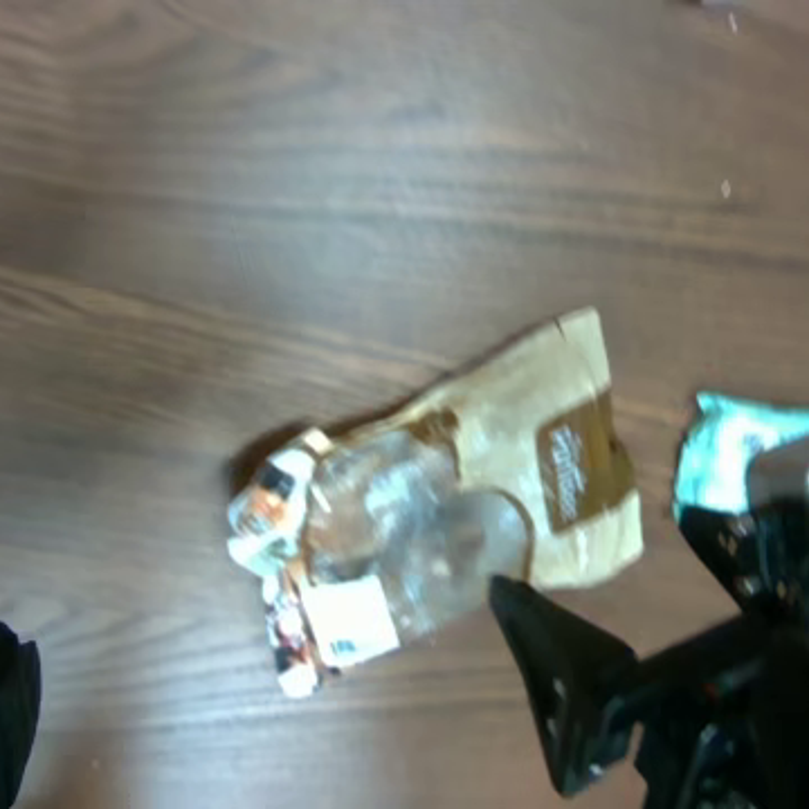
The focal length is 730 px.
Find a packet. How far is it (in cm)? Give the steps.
Position in the image: (470, 491)
Opposite edges: (257, 574), (613, 437)
Span in pixels = sqrt((613 - 257)**2 + (574 - 437)**2) = 381 px
Physical span ~ 20.2 cm
Depth = focal length * physical span / span in pixels = 730 * 20.2 / 381 = 38.7 cm
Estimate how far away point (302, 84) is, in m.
0.336
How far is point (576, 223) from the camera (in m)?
0.381
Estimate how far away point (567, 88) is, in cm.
36.4
